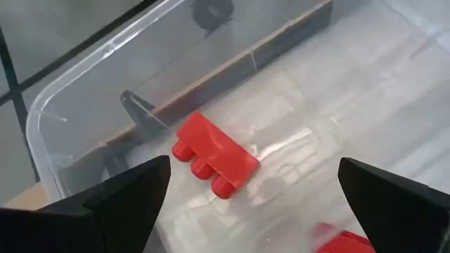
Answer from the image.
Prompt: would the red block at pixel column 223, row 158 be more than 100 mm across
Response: no

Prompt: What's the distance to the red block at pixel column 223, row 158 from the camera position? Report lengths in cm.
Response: About 24.0 cm from the camera.

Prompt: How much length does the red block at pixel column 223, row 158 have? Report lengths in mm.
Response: 94 mm, roughly.

